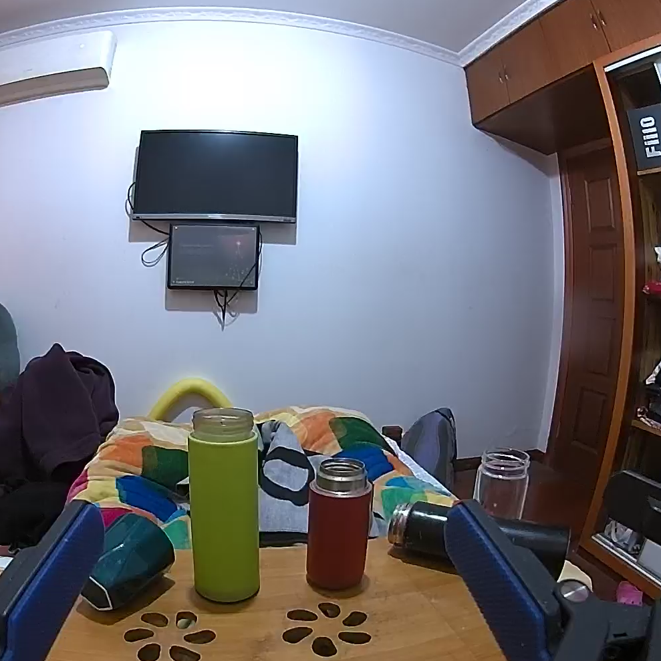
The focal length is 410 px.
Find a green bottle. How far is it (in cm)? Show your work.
Position in the image: (225, 522)
Edge pixels: (190, 505), (258, 505)
Span in the image = 258 - 190 = 68 px
Actual span: about 6.0 cm
Depth = focal length * actual span / span in the image = 410 * 6.0 / 68 = 36.2 cm
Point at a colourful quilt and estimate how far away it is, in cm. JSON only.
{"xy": [136, 472], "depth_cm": 85.1}
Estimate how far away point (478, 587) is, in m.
0.08
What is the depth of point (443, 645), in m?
0.27
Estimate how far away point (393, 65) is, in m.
1.71
